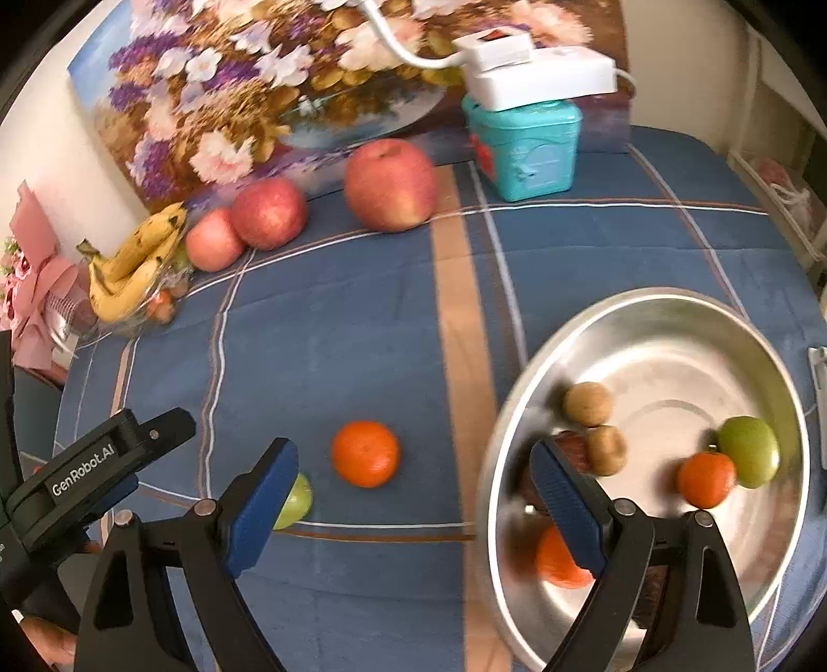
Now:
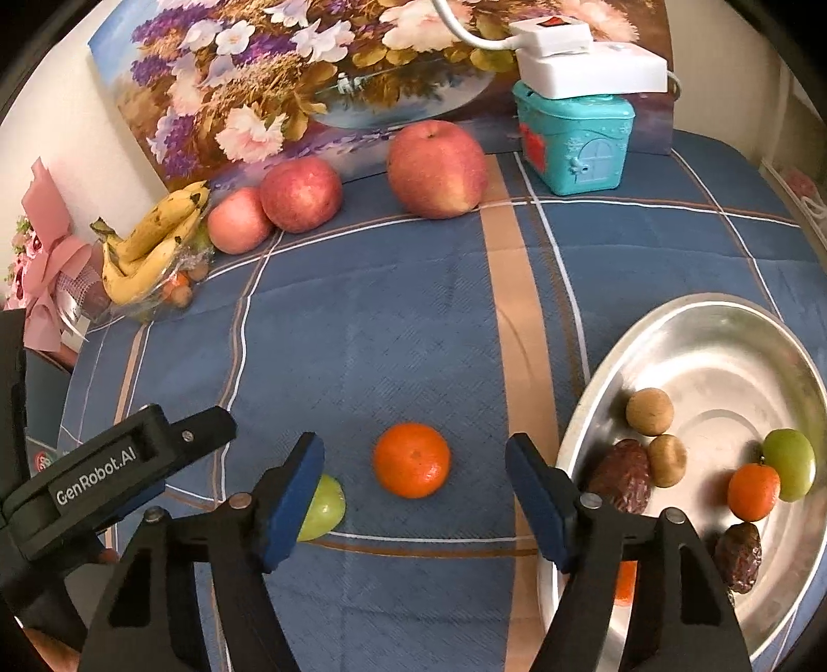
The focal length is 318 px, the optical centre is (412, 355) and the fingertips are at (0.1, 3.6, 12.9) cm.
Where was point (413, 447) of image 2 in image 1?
[364, 441]
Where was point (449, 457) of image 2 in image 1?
[398, 450]
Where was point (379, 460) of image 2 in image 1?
[336, 455]
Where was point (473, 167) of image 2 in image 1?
[422, 182]
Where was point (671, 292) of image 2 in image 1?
[615, 289]
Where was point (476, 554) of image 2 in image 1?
[428, 538]
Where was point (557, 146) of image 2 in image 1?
[503, 156]
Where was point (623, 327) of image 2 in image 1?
[557, 326]
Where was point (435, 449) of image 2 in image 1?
[384, 443]
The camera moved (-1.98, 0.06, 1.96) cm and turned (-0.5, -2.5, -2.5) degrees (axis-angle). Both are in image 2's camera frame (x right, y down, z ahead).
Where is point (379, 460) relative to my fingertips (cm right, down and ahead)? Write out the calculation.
Match in image 1: (336, 455)
Lens distortion: too large to triangulate
Depth by eye ~ 13.9 cm
Right of the camera ~ -1.5 cm
Down from the camera ~ 4.8 cm
Offset = (right, down, depth) - fingertips = (-1.5, 4.8, 13.9) - (0.1, 3.6, 12.9) = (-1.6, 1.2, 1.0) cm
Between the fingers? maybe
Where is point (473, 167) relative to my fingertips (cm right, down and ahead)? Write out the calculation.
Match in image 1: (422, 182)
Lens distortion: too large to triangulate
Depth by eye ~ 18.7 cm
Right of the camera ~ 4.2 cm
Down from the camera ~ -12.8 cm
Offset = (right, down, depth) - fingertips = (4.2, -12.8, 18.7) - (0.1, 3.6, 12.9) = (4.1, -16.4, 5.8) cm
Between the fingers? no
